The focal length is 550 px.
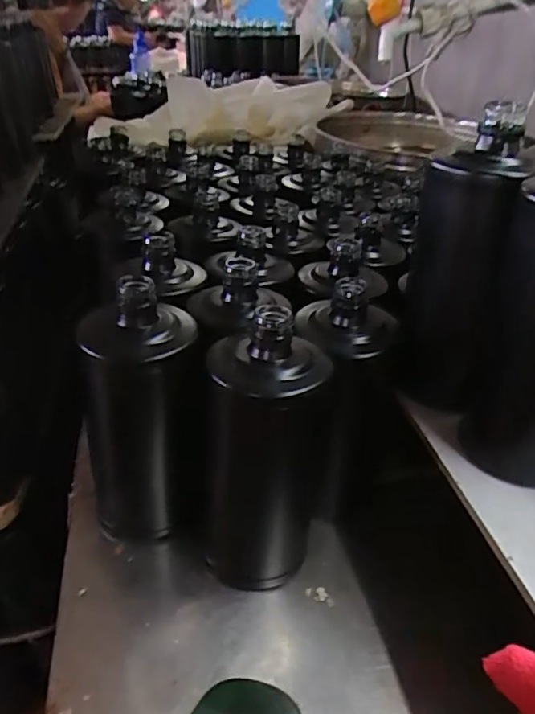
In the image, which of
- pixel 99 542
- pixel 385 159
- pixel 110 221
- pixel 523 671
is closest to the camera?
pixel 523 671

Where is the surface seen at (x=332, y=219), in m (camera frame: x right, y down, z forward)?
(0.070, -0.147, 0.589)

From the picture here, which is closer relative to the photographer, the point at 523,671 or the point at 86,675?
the point at 523,671

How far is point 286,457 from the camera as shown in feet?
1.335

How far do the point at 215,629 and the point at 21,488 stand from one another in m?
0.316

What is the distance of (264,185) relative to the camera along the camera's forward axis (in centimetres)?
65.0

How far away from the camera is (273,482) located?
418 millimetres

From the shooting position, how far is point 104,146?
743 mm

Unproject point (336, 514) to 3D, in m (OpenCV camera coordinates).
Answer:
(0.056, 0.128, 0.444)

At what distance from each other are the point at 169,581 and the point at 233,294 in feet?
0.691

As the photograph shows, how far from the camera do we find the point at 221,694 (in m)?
0.325

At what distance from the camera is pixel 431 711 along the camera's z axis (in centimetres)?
34.0

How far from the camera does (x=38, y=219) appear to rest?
94.2 centimetres

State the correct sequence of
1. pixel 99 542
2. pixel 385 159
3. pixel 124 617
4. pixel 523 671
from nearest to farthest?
pixel 523 671
pixel 124 617
pixel 99 542
pixel 385 159

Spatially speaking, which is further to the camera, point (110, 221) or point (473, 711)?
point (110, 221)

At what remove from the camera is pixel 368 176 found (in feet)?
2.290

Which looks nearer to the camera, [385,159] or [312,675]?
[312,675]

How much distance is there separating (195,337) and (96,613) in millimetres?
196

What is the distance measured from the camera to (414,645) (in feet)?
1.200

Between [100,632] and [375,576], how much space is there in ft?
0.635

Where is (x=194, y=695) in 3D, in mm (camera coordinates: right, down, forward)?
(-43, 201, 325)

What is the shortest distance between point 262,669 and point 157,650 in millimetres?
68

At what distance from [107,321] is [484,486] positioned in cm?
26.6
